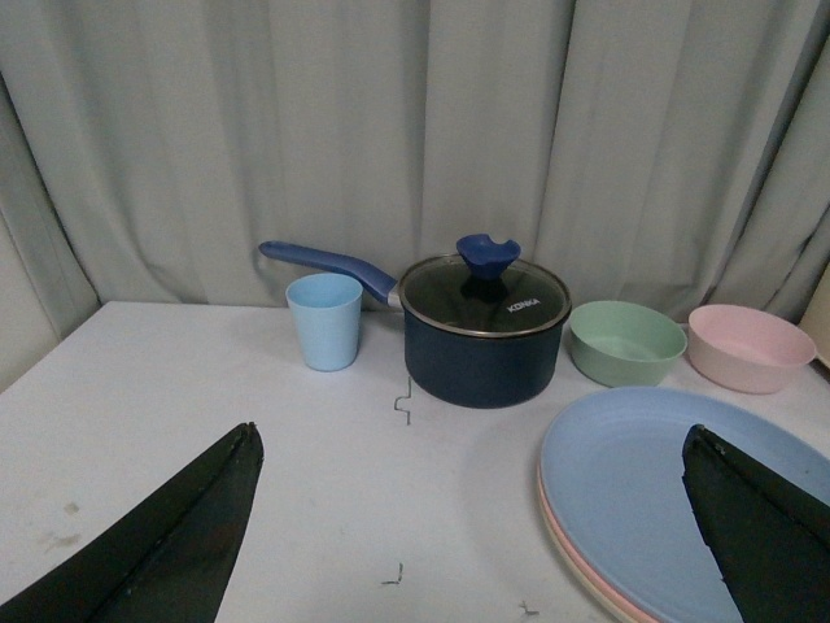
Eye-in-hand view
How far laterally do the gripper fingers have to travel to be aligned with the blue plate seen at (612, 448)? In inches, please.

Right by 6.4 in

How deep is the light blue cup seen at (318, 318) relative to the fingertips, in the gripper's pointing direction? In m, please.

0.356 m

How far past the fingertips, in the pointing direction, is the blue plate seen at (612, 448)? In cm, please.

25.0 cm

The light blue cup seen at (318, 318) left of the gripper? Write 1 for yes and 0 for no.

1

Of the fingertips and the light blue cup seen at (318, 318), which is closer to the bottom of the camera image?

The fingertips

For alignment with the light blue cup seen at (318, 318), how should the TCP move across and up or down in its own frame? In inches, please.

Left by 4.0 in, then down by 7.1 in

